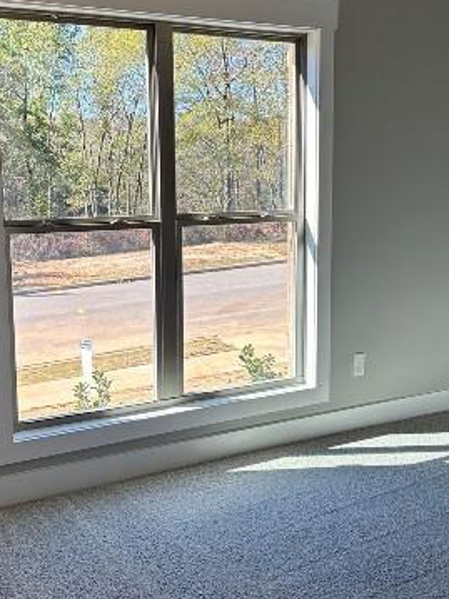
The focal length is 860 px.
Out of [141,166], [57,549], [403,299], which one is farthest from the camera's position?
[403,299]

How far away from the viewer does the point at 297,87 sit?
13.9 feet

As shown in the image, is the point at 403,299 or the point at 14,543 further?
the point at 403,299

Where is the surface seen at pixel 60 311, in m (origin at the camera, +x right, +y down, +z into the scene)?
(-0.71, 0.05, 3.75)

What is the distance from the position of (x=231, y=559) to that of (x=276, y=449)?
1.18 m

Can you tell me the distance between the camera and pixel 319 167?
4230 mm

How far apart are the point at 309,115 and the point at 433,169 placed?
87cm

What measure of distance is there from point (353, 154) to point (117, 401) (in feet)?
5.61

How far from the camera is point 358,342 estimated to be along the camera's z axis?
179 inches

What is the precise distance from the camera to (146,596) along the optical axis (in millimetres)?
2901

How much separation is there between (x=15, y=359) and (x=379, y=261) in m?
1.98

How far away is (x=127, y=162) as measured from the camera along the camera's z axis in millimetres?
3828

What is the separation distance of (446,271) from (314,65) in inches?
56.4

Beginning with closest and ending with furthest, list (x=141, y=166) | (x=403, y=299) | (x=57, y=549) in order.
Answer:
1. (x=57, y=549)
2. (x=141, y=166)
3. (x=403, y=299)

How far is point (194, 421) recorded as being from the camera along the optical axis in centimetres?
404

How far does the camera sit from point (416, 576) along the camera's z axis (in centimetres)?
301

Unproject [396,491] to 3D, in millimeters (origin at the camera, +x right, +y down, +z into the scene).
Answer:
(763, 851, 3757)

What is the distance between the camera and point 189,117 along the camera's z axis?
155 inches

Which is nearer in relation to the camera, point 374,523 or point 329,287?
point 374,523

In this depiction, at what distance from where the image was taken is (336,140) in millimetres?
4280

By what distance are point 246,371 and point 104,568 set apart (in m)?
1.47

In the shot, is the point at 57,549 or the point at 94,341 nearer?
the point at 57,549

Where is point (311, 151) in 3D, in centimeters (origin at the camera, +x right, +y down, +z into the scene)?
(43, -73, 424)
